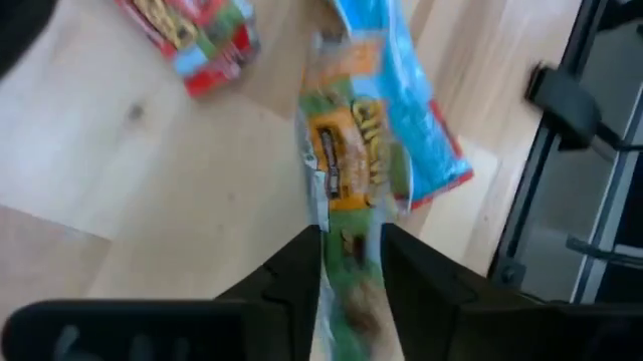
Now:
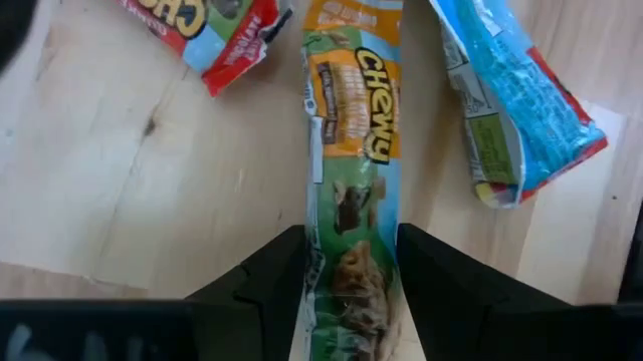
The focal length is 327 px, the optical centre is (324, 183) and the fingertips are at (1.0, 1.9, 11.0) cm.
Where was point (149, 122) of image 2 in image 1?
[134, 109]
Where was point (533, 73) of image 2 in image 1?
[429, 117]
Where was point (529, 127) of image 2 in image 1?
[420, 156]
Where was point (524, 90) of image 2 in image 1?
[420, 129]
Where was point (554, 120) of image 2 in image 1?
[437, 153]
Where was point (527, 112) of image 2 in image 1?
[420, 145]
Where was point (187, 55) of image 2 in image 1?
[177, 64]
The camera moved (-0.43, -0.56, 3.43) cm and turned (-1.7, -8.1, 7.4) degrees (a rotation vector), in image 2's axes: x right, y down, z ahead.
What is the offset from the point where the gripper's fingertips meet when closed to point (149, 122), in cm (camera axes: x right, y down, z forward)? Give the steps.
In image 1: (134, 109)
Lens distortion: small
With the camera's turn undone = (134, 109) rotated by (1.7, 8.1, -7.4) degrees = (183, 125)
Parallax in x = 183 - 149 = 34 px
Pixels from centre = 183 - 324 = -141 px
Depth = (focal length · move right - pixels from centre · move ahead) / parallax = (327 · (-0.43) - (-141) · 3.43) / 34 = (-140.61 - (-483.63)) / 34 = 343.02 / 34 = 10.1 cm
Right of the camera = (x - centre x) · depth / focal length = (149 - 324) · 10.1 / 327 = -5.4 cm
Down from the camera = (y - centre y) · depth / focal length = (122 - 183) · 10.1 / 327 = -1.9 cm
From the fingertips = (right, down, depth) - fingertips = (-5.4, -1.9, 10.1) - (1.0, 1.9, 11.0) = (-6.4, -3.8, -0.9) cm
Between the fingers? no
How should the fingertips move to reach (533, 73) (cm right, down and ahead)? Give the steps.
In image 1: (429, 117)
Lens distortion: small
With the camera's turn undone = (429, 117) rotated by (1.7, 8.1, -7.4) degrees = (473, 86)
Parallax in x = 473 - 533 = -60 px
Pixels from centre = 473 - 324 = 149 px
Depth = (focal length · move right - pixels from centre · move ahead) / parallax = (327 · (-0.43) - 149 · 3.43) / (-60) = (-140.61 - 511.07) / (-60) = -651.68 / (-60) = 10.9 cm
Right of the camera = (x - centre x) · depth / focal length = (533 - 324) · 10.9 / 327 = 7.0 cm
Down from the camera = (y - centre y) · depth / focal length = (73 - 183) · 10.9 / 327 = -3.7 cm
From the fingertips = (right, down, depth) - fingertips = (7.0, -3.7, 10.9) - (1.0, 1.9, 11.0) = (6.0, -5.6, -0.1) cm
Between the fingers? no
